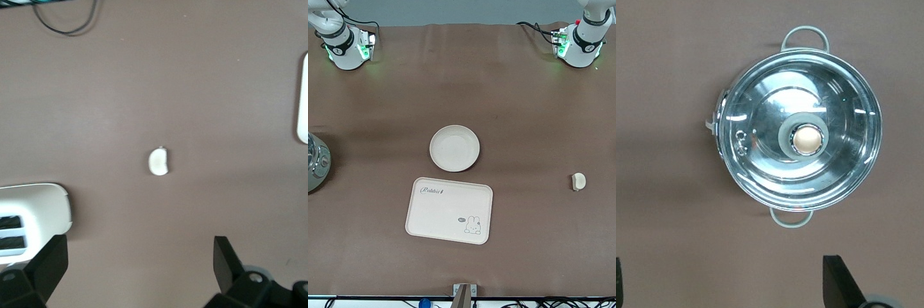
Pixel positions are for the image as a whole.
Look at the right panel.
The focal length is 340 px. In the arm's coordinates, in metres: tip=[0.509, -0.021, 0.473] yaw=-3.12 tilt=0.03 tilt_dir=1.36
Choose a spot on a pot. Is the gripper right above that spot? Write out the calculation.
Pot: at (798, 139)
Where the gripper would land: (737, 140)
Error right in the image: about 0.082 m
Error up in the image: about 0.014 m
Image right, in the arm's axes = (cos(yaw), sin(yaw)) = (cos(-3.12), sin(-3.12)) = (-1.000, -0.022)
Image up, in the arm's axes = (-sin(yaw), cos(yaw)) = (0.022, -1.000)
Move = error right * image right + error up * image up = 0.082 * (-1.000, -0.022) + 0.014 * (0.022, -1.000) = (-0.082, -0.016) m
New position = tip + move = (0.509, -0.021) + (-0.082, -0.016) = (0.427, -0.037) m
Distance to move = sqrt((-0.082)^2 + (-0.016)^2) = 0.084 m
Lined up (within 0.02 m)? 0.084 >= 0.02, so no
